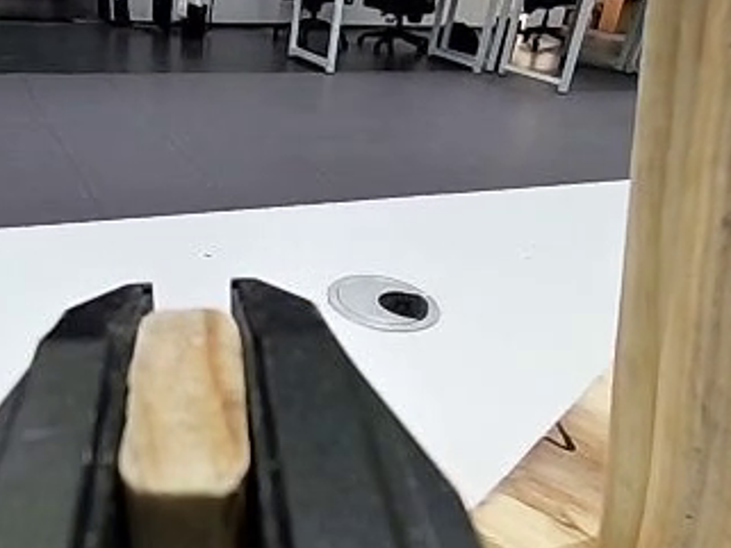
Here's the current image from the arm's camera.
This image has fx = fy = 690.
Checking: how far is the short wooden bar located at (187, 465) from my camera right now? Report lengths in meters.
0.062 m

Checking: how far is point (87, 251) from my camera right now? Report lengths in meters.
0.374 m

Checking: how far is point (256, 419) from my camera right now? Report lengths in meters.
0.067 m

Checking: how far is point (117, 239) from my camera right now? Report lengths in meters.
0.393 m

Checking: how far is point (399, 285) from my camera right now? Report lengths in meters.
0.399 m

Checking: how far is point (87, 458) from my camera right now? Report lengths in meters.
0.059 m

